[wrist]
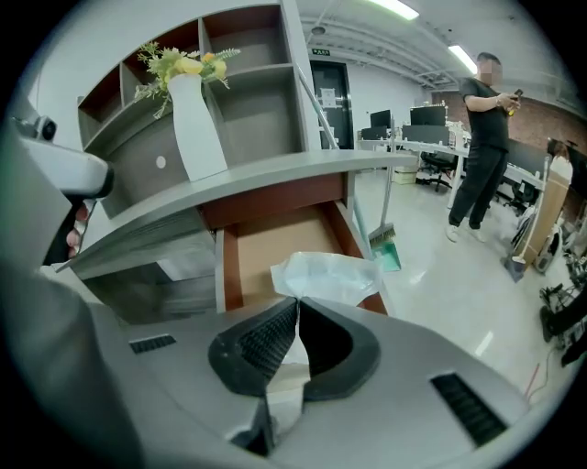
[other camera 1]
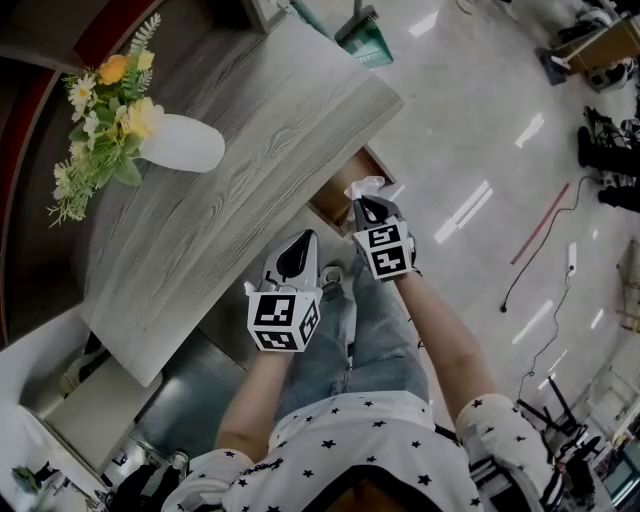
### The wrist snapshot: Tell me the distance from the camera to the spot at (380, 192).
1.94 m

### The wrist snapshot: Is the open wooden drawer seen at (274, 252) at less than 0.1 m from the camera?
Nope

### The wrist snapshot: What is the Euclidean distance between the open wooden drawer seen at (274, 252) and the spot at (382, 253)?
1.00 m

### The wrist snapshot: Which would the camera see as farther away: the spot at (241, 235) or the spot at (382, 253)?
The spot at (382, 253)

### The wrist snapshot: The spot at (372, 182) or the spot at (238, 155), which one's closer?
The spot at (238, 155)

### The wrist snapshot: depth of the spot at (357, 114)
2.56 m

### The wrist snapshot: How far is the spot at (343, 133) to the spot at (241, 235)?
3.76 m

